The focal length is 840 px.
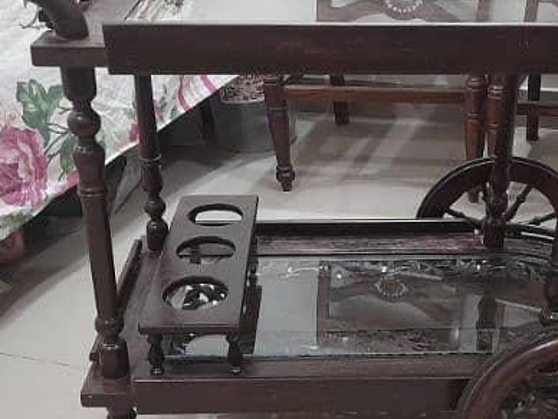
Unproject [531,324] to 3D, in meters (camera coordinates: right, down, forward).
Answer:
(0.32, 0.15, 1.04)

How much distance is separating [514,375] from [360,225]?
0.42 meters

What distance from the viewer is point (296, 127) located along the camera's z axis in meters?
2.14

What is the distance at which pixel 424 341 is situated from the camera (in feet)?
3.33

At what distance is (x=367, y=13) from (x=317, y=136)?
1254 mm

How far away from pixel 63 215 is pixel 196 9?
896mm

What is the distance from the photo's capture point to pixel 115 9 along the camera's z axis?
92 cm

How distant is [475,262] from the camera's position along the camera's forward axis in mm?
1171

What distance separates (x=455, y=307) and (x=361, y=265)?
0.16 m

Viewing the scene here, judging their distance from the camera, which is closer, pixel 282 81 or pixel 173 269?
pixel 173 269

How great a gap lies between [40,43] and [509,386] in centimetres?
58

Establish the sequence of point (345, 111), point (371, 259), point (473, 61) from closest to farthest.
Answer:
point (473, 61), point (371, 259), point (345, 111)

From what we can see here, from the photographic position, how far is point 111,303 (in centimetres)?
95

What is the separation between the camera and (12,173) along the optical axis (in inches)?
52.7

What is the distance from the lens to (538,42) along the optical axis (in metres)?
0.77

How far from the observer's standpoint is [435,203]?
1.30 m

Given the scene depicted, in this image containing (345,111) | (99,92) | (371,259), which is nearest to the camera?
(371,259)

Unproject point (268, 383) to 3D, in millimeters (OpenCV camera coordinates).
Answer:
(-11, 193, 937)

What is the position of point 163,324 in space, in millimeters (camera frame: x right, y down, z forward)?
(-122, 124, 922)

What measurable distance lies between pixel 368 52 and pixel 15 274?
3.20 feet

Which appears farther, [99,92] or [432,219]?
[99,92]

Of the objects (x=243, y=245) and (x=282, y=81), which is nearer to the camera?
(x=243, y=245)

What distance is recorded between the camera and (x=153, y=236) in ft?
3.89
